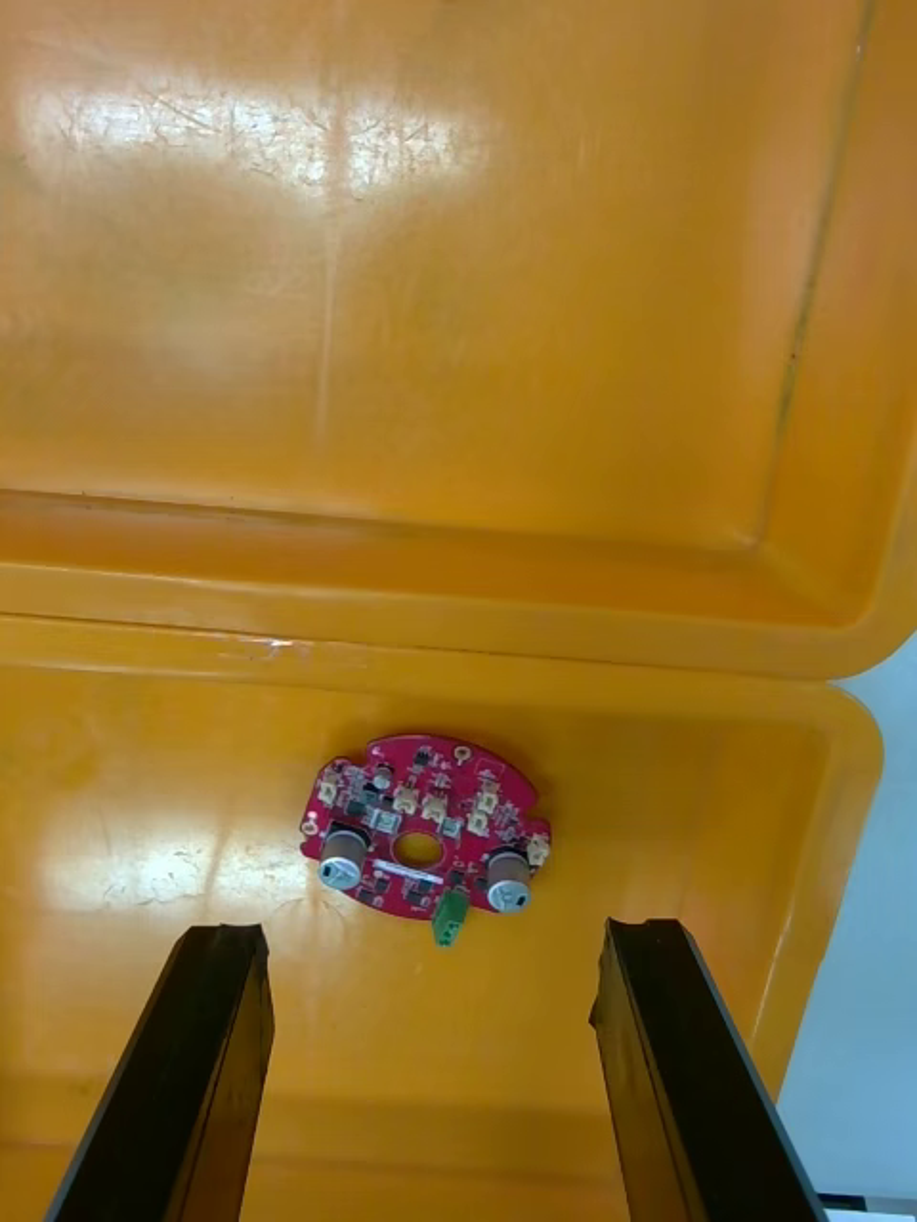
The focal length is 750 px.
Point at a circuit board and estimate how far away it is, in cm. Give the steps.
Position in the image: (467, 808)
Edge pixels: (311, 798), (544, 857)
Apparent span = sqrt((544 - 311)^2 + (857 - 798)^2) = 240 px
True span ≈ 9.0 cm
Distance = focal length * true span / apparent span = 750 * 9.0 / 240 = 28.1 cm
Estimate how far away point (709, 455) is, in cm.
25.2
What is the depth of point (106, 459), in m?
0.25
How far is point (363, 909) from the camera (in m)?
0.31
